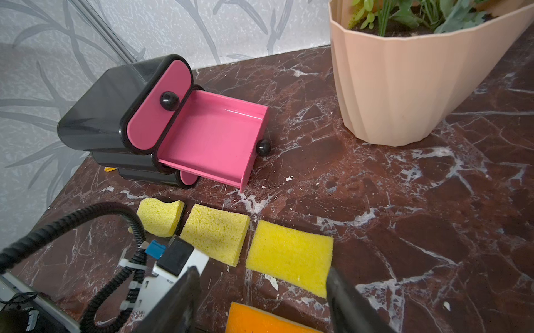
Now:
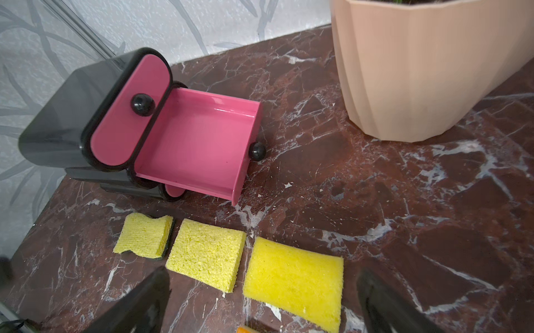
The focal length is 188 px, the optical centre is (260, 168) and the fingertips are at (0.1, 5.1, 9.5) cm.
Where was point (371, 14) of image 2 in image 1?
[359, 41]
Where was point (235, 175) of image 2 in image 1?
[243, 167]
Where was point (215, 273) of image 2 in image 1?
[222, 249]
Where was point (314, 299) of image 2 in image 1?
[307, 270]
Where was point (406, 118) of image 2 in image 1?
[388, 125]
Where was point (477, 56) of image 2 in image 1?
[435, 77]
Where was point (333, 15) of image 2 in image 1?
[332, 38]
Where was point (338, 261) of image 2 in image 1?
[329, 239]
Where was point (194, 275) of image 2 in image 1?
[203, 251]
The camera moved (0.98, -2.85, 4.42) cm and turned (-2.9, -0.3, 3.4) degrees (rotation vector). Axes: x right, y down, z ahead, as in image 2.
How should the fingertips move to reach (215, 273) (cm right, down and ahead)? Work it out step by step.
In image 1: (222, 249)
Lens distortion: small
Without the rotation = (222, 249) rotated by (2.9, 0.3, -3.4) degrees = (228, 240)
Disparity in y = 240 - 273 = -33 px
Pixels from centre = 240 - 168 = 72 px
Depth = (focal length * move down - pixels from centre * move ahead) / disparity = (188 * (-2.85) - 72 * 4.42) / (-33) = (-535.8 - 318.24) / (-33) = -854.04 / (-33) = 25.9 cm
Right of the camera: about -6.2 cm
Down from the camera: about 13.6 cm
From the fingertips = (right, down, depth) - fingertips = (-6.2, 13.6, 25.9) - (0.1, 5.1, 9.5) = (-6.3, 8.5, 16.4) cm
If I closed now, would that point be between the fingertips? no
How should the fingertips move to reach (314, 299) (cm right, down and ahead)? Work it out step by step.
In image 1: (307, 270)
Lens distortion: small
Without the rotation = (307, 270) rotated by (2.9, 0.3, -3.4) degrees = (312, 255)
Disparity in y = 255 - 299 = -44 px
Pixels from centre = 255 - 168 = 87 px
Depth = (focal length * move down - pixels from centre * move ahead) / disparity = (188 * (-2.85) - 87 * 4.42) / (-44) = (-535.8 - 384.54) / (-44) = -920.34 / (-44) = 20.9 cm
Right of the camera: about 6.0 cm
Down from the camera: about 13.7 cm
From the fingertips = (right, down, depth) - fingertips = (6.0, 13.7, 20.9) - (0.1, 5.1, 9.5) = (5.9, 8.6, 11.4) cm
If I closed now, would that point be between the fingertips? no
